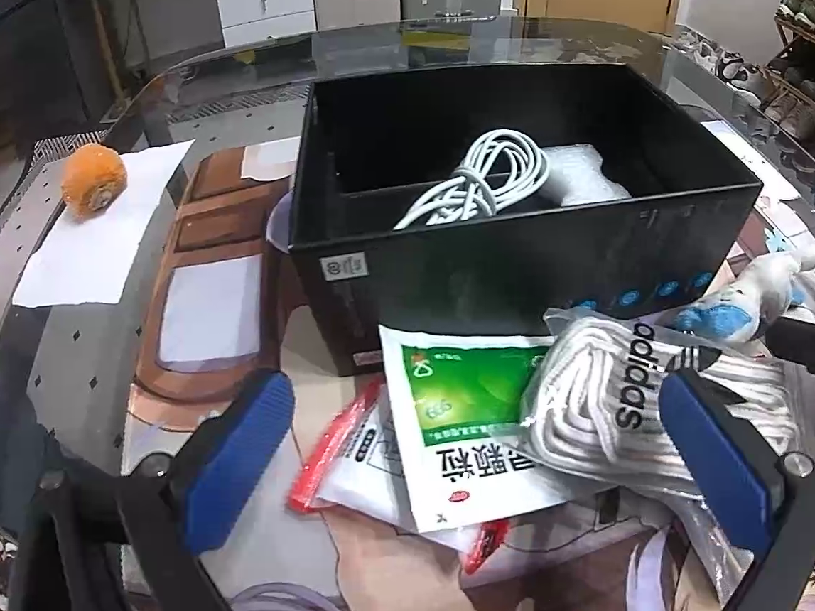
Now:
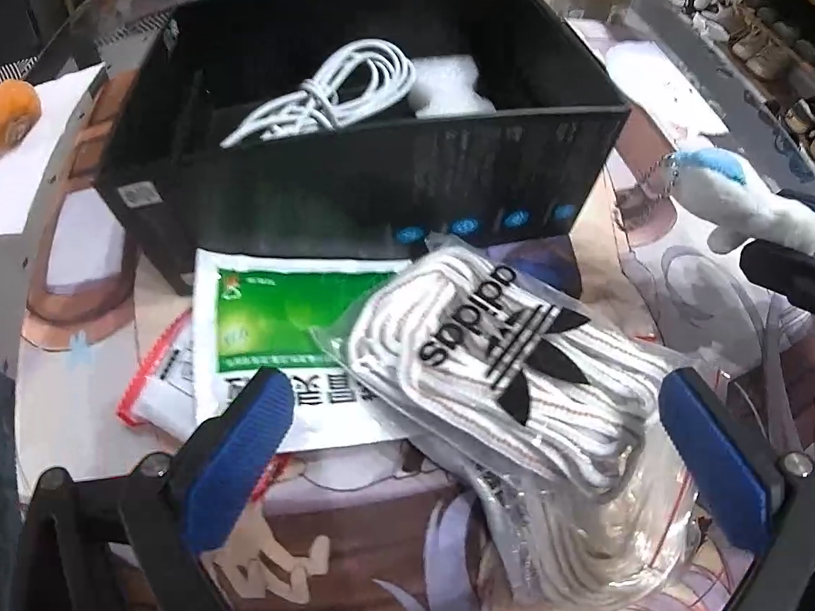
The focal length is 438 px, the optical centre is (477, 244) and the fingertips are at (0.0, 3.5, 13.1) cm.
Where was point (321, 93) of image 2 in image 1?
[479, 178]
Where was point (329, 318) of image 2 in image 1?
[520, 390]
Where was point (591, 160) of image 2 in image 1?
[728, 233]
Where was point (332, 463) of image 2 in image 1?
[531, 527]
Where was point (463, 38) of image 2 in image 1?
[581, 128]
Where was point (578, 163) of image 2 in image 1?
[716, 236]
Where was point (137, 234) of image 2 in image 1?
[321, 308]
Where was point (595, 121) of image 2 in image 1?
[736, 197]
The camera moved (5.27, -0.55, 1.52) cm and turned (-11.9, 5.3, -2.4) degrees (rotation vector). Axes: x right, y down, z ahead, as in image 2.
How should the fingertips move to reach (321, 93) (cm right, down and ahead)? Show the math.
Match in image 1: (479, 178)
Lens distortion: too large to triangulate
Estimated depth ~ 17.1 cm
Right of the camera ~ -6.7 cm
Down from the camera ~ -6.5 cm
Offset = (right, down, depth) - fingertips = (-6.7, -6.5, 17.1) - (0.0, 3.5, 13.1) = (-6.7, -10.0, 4.0) cm
Between the fingers? no
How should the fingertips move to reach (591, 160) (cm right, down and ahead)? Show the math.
Match in image 1: (728, 233)
Lens distortion: too large to triangulate
Estimated depth ~ 15.6 cm
Right of the camera ~ 4.2 cm
Down from the camera ~ -3.1 cm
Offset = (right, down, depth) - fingertips = (4.2, -3.1, 15.6) - (0.0, 3.5, 13.1) = (4.2, -6.6, 2.5) cm
Between the fingers? no
